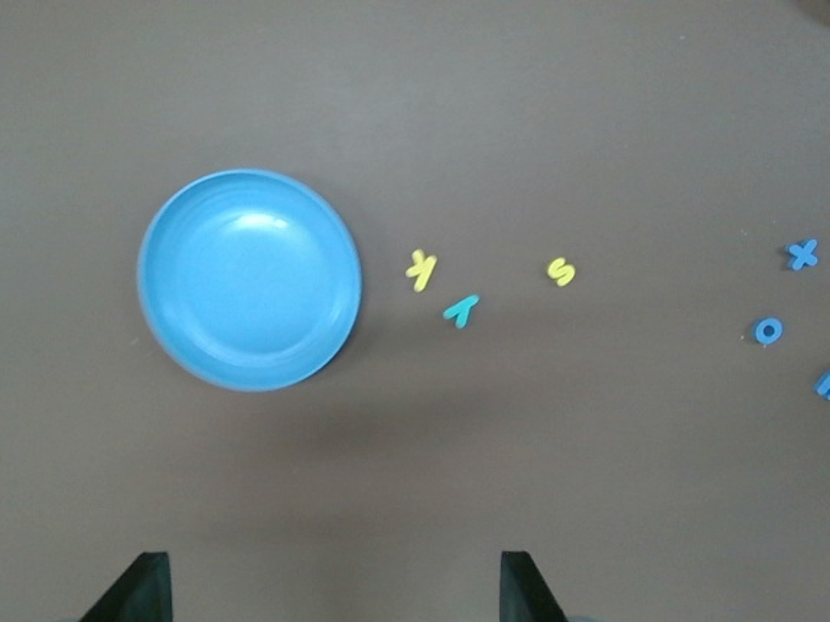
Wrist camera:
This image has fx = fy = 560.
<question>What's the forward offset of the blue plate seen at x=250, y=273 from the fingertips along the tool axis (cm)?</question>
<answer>36.3 centimetres or so.</answer>
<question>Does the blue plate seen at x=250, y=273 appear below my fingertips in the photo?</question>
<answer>No.</answer>
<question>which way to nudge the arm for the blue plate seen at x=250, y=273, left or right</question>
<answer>Looks like left.</answer>
